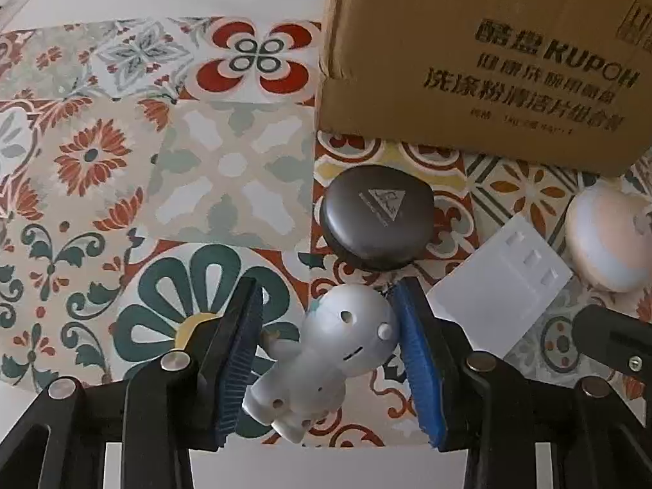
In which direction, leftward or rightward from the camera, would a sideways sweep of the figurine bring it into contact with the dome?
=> Rightward.
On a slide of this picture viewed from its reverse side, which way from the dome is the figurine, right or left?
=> Right.
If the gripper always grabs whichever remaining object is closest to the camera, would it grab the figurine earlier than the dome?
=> Yes.
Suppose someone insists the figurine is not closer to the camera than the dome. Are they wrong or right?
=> Wrong.
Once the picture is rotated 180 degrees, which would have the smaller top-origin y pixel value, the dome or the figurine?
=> The figurine.
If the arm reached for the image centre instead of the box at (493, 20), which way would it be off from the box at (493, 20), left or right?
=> Left.
